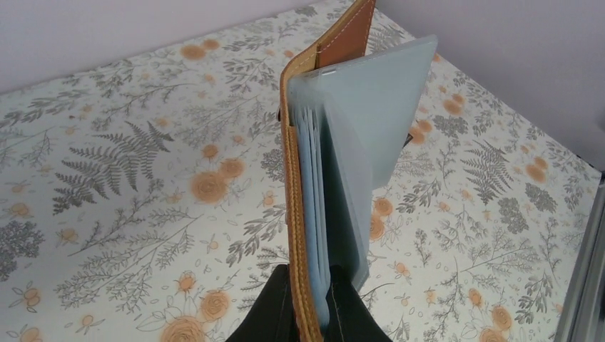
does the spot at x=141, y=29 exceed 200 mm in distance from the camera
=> Yes.
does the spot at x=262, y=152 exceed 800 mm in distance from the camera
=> No.
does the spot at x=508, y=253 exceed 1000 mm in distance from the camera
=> No.
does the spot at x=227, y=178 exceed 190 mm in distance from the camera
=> Yes.
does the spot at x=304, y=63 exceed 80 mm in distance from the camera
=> Yes.
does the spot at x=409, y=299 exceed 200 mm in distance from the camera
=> Yes.
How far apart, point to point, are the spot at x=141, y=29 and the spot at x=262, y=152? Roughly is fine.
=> 270 mm.
